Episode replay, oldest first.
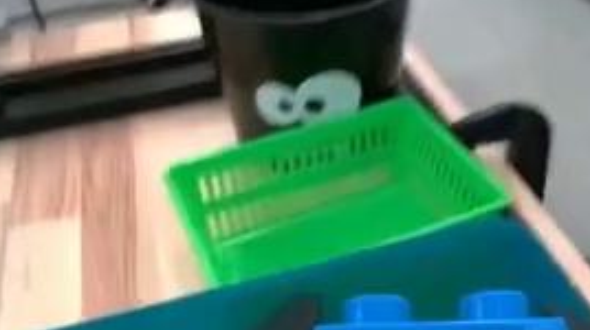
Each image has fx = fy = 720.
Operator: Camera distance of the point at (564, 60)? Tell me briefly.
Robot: 2.243 meters from the camera.
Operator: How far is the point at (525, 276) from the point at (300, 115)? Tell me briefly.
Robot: About 0.178 meters.
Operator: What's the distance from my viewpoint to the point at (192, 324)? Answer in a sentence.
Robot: Its depth is about 0.306 meters.
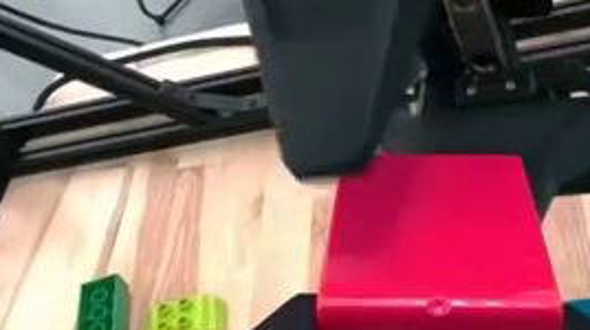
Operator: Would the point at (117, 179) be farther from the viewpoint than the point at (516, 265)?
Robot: Yes
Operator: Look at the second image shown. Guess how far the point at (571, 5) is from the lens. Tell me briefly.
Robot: 0.627 meters, roughly.
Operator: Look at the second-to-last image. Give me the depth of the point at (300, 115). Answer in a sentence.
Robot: It's about 0.439 meters away.
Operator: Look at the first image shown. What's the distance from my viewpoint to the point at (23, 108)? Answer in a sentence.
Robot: The depth is 0.546 meters.
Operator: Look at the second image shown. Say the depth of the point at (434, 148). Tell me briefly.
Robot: Roughly 0.172 meters from the viewpoint.
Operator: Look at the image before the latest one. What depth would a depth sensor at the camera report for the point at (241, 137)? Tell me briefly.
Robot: Maybe 0.488 meters.
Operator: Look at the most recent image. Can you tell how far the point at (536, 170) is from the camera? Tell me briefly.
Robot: About 0.157 meters.
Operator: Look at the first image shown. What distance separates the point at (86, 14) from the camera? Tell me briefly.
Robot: Close to 2.612 meters.
